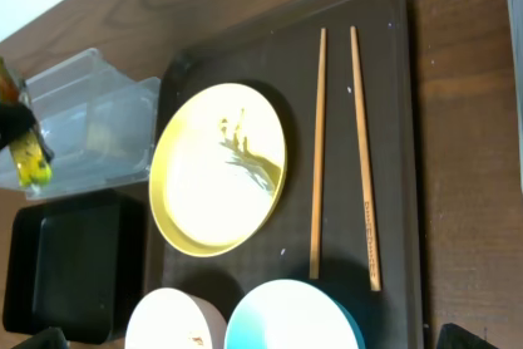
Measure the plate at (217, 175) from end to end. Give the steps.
True size ≈ 18.3 cm
Opposite edges: (197, 255), (239, 85)
Apparent size = √((239 − 197)² + (255 − 85)²) = 175 px
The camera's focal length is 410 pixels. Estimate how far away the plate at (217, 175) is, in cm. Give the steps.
Distance from the camera = focal length × true size / apparent size = 410 × 18.3 / 175 = 42.9 cm
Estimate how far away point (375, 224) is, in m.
0.332
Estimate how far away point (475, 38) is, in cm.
31.2
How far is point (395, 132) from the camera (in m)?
0.336
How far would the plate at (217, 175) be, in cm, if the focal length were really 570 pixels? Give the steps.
Distance from the camera = focal length × true size / apparent size = 570 × 18.3 / 175 = 59.6 cm
